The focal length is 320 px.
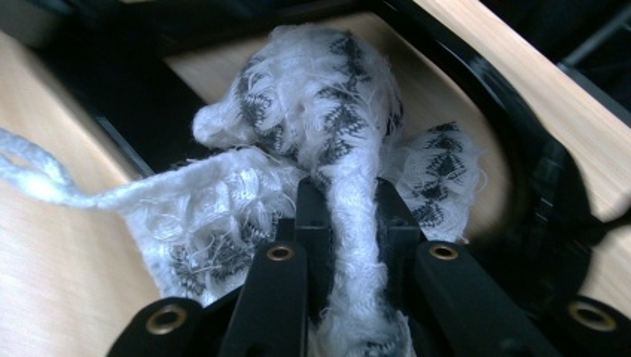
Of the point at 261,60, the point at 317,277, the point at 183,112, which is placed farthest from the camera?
the point at 183,112

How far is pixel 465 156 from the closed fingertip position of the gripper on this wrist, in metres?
0.053

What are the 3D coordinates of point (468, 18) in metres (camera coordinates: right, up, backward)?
(0.164, 0.172, -0.345)

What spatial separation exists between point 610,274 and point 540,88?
0.195m

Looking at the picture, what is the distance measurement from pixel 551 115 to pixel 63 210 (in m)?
0.340

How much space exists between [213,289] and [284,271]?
0.029 m

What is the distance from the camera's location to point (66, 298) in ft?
0.283

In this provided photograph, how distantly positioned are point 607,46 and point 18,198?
5.659 feet

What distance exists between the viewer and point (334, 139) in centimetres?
8.9

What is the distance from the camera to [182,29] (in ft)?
0.547

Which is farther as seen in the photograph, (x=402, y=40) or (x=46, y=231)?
(x=402, y=40)

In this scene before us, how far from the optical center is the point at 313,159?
92 mm

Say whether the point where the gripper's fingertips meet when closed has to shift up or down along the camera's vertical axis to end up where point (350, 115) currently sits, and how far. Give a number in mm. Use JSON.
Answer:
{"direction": "up", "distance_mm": 24}

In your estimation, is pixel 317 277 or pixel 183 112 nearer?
pixel 317 277

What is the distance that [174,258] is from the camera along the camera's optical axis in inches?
3.31

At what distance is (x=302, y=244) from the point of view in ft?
0.251

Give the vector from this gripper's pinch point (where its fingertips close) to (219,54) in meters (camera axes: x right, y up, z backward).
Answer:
(-0.060, 0.073, -0.061)

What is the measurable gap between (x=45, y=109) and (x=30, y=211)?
0.139 ft

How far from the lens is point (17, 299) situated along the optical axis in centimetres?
8.3

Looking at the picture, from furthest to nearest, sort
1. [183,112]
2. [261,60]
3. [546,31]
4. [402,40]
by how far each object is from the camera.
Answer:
1. [546,31]
2. [402,40]
3. [183,112]
4. [261,60]

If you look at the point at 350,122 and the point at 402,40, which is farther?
the point at 402,40

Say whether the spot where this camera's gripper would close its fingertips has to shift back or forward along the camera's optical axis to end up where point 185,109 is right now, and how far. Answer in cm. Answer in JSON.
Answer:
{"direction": "forward", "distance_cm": 2.5}

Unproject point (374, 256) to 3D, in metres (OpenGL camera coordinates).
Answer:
(0.014, -0.019, -0.078)

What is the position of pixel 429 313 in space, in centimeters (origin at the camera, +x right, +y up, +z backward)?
(2.3, -2.7, -6.4)

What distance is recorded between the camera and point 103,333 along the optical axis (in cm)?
8.5

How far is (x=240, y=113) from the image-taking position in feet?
0.367

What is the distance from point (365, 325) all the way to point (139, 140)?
0.091 meters
